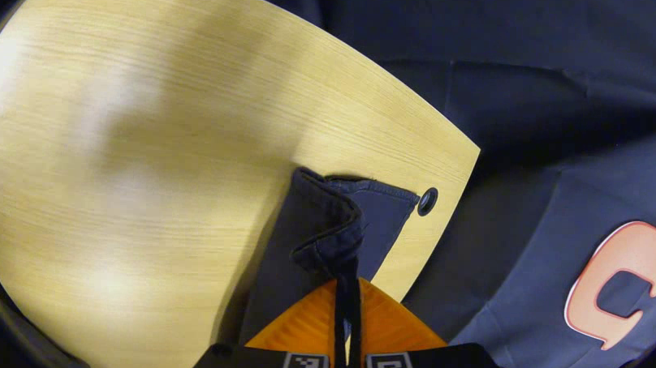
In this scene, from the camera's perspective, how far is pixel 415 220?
1.398 ft

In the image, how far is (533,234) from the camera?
375mm

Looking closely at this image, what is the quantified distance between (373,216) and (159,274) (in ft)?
0.883

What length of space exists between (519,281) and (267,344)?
0.520 m

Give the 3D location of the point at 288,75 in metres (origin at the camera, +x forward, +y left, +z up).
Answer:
(0.200, 0.035, 0.103)

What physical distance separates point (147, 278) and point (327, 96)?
265mm

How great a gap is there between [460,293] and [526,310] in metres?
0.160

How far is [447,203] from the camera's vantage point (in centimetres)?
47.8

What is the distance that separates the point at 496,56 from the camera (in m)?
0.415

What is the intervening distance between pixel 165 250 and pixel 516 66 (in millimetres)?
680

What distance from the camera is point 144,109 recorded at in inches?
5.76

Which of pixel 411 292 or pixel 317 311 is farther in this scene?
pixel 411 292

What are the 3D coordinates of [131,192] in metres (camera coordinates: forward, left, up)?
(0.161, 0.155, -0.008)

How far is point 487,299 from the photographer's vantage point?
0.416m

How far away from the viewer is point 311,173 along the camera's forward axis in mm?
245

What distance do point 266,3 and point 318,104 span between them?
0.117m

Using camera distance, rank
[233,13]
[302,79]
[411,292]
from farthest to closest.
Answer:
[411,292]
[302,79]
[233,13]

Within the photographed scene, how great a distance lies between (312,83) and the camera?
216 millimetres

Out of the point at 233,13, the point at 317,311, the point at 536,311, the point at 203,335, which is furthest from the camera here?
the point at 536,311

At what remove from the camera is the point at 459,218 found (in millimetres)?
507

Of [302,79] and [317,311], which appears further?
[302,79]

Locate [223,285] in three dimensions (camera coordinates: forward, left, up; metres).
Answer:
(0.249, 0.117, -0.125)

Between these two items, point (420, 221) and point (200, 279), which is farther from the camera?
point (420, 221)
